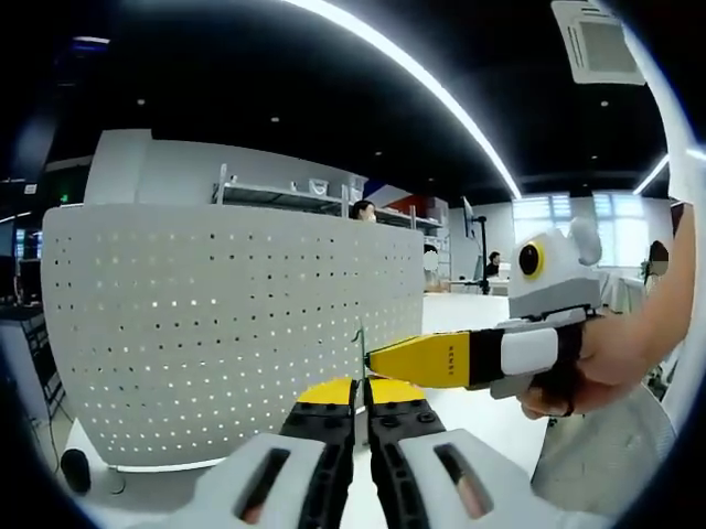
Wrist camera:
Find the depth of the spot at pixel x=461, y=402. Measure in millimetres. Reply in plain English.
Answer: The depth of the spot at pixel x=461, y=402 is 405 millimetres.
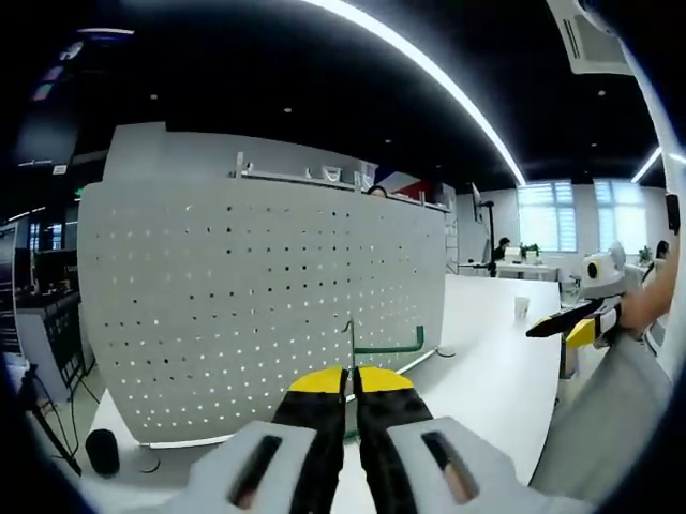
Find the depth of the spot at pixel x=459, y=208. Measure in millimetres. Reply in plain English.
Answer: The depth of the spot at pixel x=459, y=208 is 5127 millimetres.
